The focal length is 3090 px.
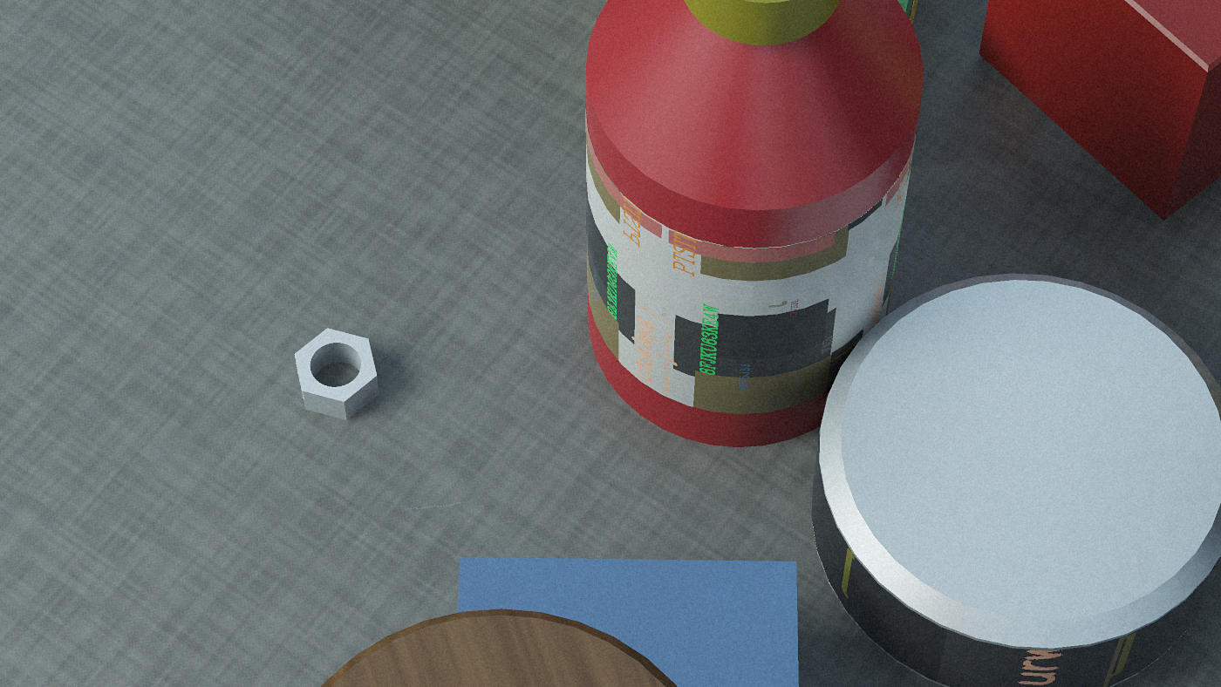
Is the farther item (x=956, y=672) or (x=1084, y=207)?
(x=1084, y=207)

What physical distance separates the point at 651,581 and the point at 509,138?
0.438 feet

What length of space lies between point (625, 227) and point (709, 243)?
2.1cm

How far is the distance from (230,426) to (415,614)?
0.196 ft

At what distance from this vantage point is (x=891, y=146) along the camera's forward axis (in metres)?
0.580

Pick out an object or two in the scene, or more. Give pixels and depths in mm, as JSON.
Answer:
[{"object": "can", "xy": [1020, 485], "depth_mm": 612}]

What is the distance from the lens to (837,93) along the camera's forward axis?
22.40 inches

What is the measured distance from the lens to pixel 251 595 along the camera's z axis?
638mm

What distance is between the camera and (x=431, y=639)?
1.544 ft

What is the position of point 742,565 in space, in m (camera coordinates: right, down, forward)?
(0.026, 0.044, 0.605)

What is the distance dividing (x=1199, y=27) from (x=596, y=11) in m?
0.146

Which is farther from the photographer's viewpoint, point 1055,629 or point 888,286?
point 888,286

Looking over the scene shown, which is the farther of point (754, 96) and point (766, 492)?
point (766, 492)

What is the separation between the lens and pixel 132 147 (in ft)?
2.274

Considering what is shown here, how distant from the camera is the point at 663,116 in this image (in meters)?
0.573

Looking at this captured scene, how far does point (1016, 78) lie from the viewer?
2.291 feet

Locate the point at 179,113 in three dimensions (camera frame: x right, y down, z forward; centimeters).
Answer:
(-9.7, -5.2, 69.8)

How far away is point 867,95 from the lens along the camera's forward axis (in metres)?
0.574
